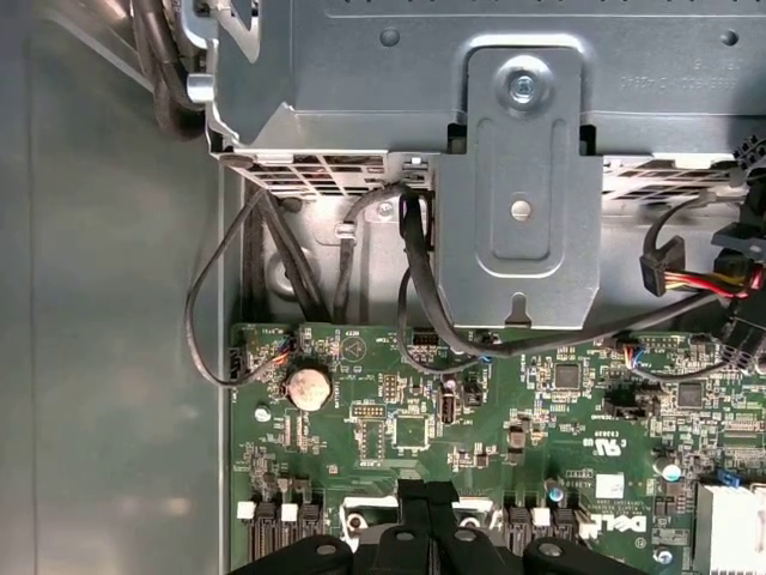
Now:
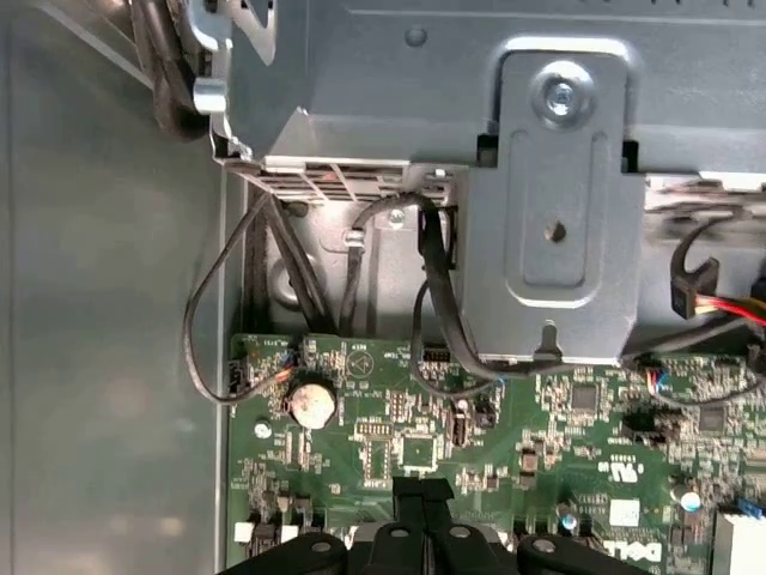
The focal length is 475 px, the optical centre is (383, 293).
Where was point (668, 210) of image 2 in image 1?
[640, 195]
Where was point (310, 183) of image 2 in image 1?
[301, 178]
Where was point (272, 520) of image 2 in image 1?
[273, 500]
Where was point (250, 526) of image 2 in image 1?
[252, 505]
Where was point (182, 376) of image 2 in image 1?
[185, 363]
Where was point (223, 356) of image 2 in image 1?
[223, 343]
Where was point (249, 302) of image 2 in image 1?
[248, 295]
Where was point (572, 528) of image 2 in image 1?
[559, 501]
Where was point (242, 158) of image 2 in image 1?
[235, 152]
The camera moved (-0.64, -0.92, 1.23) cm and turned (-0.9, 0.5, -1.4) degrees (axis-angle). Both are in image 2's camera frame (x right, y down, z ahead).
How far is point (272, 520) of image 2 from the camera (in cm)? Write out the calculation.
Match in image 1: (273, 500)
Lens distortion: small
Without the rotation = (273, 500) rotated by (0.9, -0.5, 1.4) degrees = (264, 489)
Shift in y = 489 − 520 = -31 px
Pixels from centre = 489 − 293 = 196 px
Depth = (focal length × move down − pixels from centre × move ahead) ÷ shift = (475 × (-0.92) − 196 × 1.23) ÷ (-31) = (-437 − 241.08) ÷ (-31) = -678.08 ÷ (-31) = 21.9 cm
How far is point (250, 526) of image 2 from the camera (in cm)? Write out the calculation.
Match in image 1: (252, 505)
Lens distortion: small
Without the rotation = (252, 505) rotated by (0.9, -0.5, 1.4) degrees = (243, 493)
Shift in y = 493 − 526 = -33 px
Pixels from centre = 493 − 293 = 200 px
Depth = (focal length × move down − pixels from centre × move ahead) ÷ shift = (475 × (-0.92) − 200 × 1.23) ÷ (-33) = (-437 − 246) ÷ (-33) = -683 ÷ (-33) = 20.7 cm
